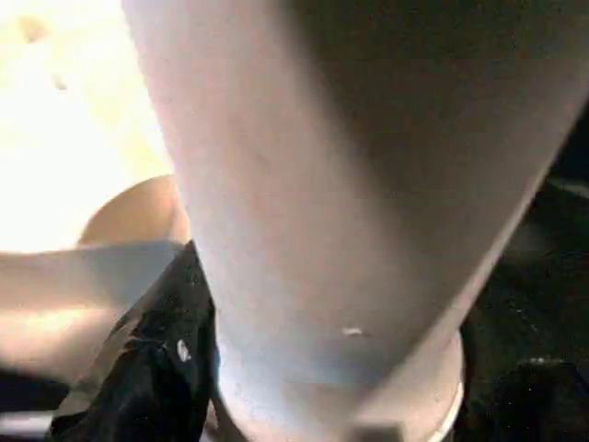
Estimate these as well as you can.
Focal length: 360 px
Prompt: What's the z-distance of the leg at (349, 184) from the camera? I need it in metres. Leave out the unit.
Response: 0.043

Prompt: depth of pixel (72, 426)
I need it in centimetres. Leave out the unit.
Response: 5.4

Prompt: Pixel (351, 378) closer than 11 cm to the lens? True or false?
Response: True.

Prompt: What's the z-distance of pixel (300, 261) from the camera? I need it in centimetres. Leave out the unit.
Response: 5.0

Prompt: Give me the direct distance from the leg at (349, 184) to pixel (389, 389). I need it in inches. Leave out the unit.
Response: 1.8

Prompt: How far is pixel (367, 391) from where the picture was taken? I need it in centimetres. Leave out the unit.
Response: 6.8

